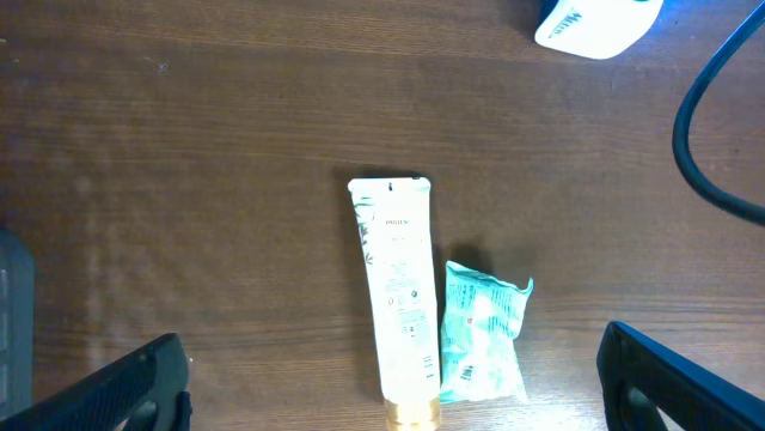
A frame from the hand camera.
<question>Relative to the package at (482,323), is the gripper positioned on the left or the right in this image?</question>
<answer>left</answer>
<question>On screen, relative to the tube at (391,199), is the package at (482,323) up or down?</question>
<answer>down</answer>
